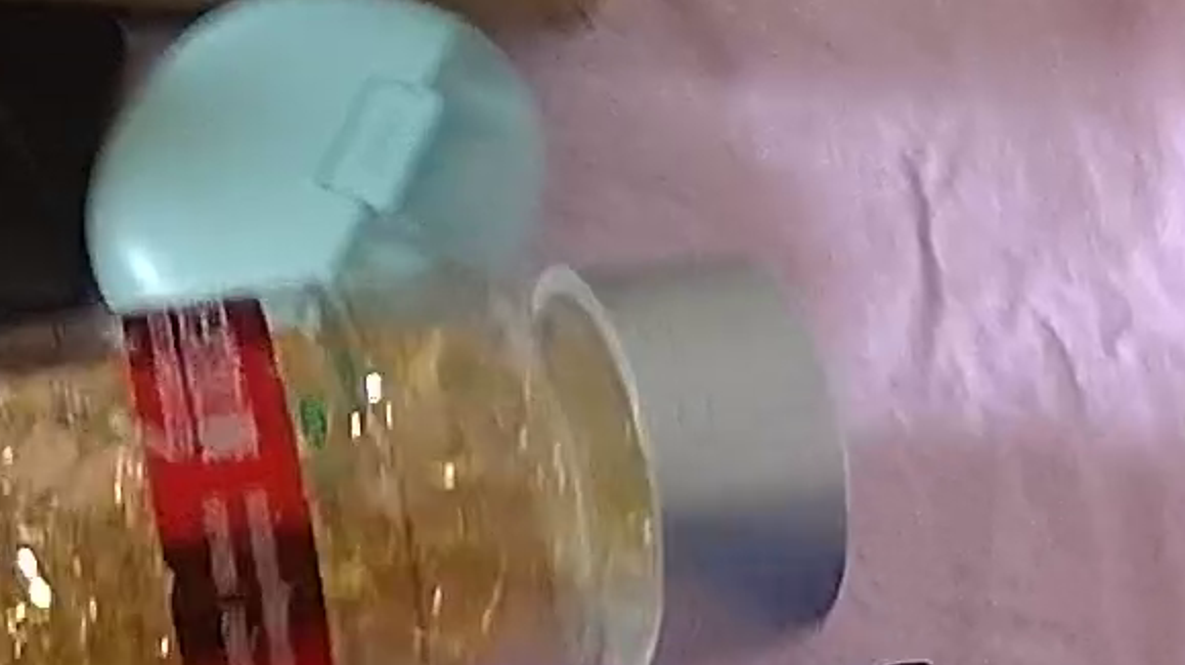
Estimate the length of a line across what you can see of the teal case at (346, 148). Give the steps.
Real size ~ 5.1 cm
Endpoints: (103, 148), (543, 148)
Size in the image = 543 - 103 = 440 px
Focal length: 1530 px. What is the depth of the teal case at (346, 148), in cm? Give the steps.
Depth = focal length * real size / size in the image = 1530 * 5.1 / 440 = 17.7 cm
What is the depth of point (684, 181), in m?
0.193
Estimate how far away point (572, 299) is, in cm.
13.3
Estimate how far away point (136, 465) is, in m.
0.117
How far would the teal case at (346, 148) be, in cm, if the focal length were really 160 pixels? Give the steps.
Depth = focal length * real size / size in the image = 160 * 5.1 / 440 = 1.9 cm
